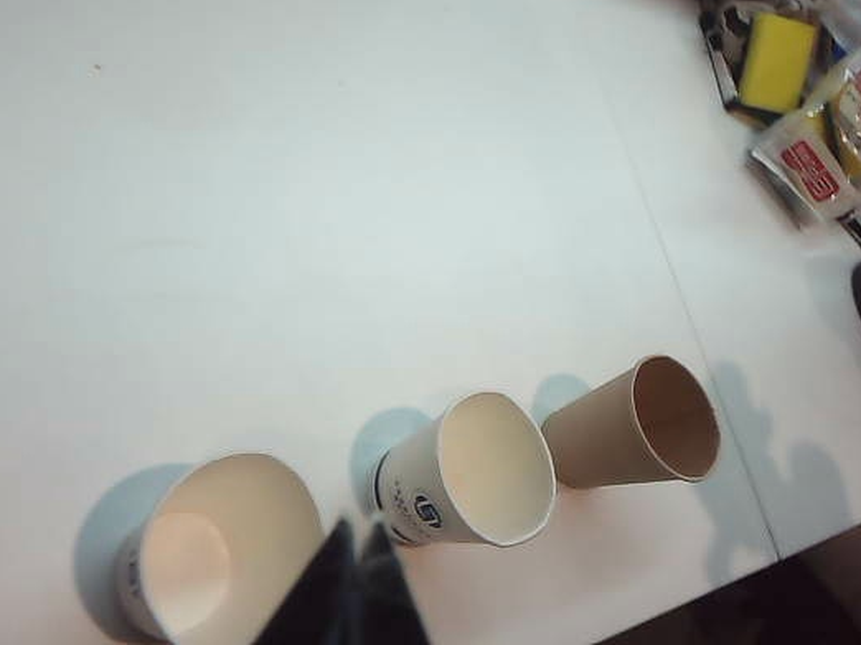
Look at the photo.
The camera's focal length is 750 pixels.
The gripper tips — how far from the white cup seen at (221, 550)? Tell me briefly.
0.303 m away.
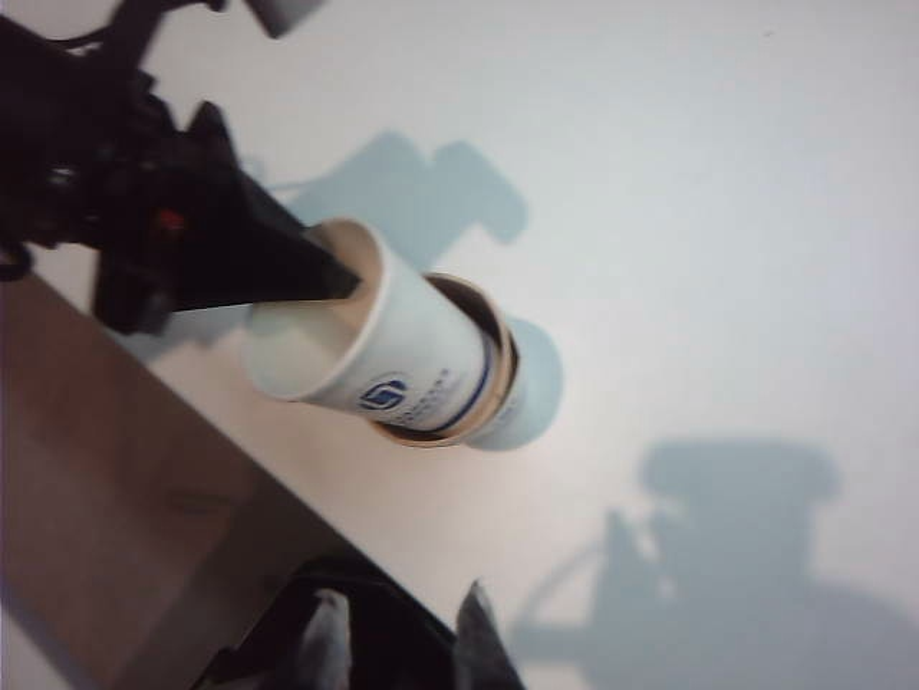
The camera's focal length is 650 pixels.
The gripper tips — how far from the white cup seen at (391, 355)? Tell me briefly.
0.134 m away.
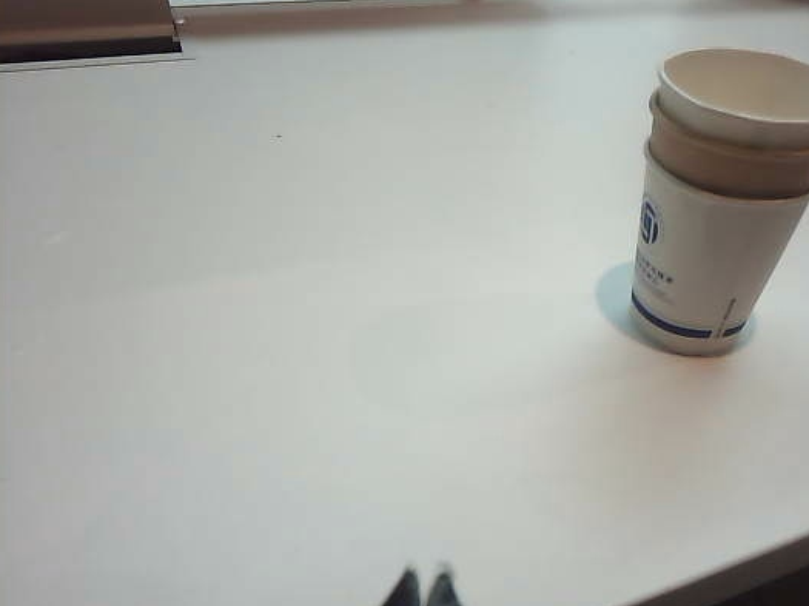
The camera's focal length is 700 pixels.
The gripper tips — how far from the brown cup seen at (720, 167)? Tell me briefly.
0.210 m away.
